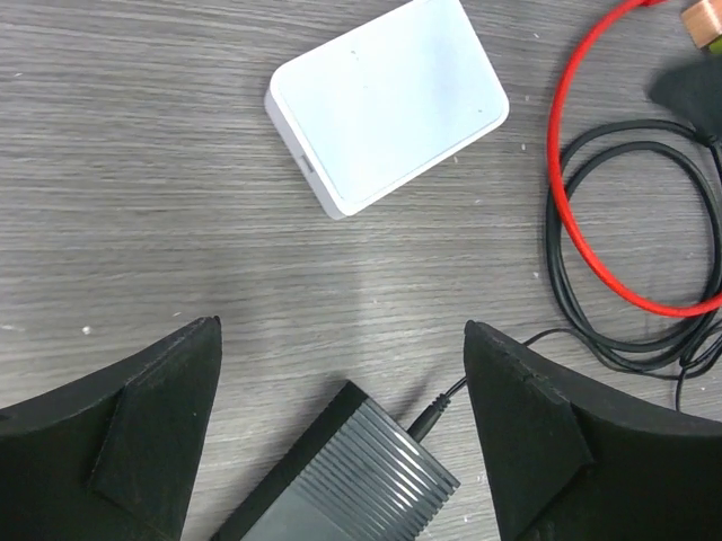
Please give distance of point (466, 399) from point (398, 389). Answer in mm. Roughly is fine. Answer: 40 millimetres
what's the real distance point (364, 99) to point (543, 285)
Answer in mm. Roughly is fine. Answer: 142 millimetres
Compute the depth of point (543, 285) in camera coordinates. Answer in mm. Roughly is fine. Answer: 272 millimetres
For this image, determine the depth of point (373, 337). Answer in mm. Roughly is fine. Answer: 240 millimetres
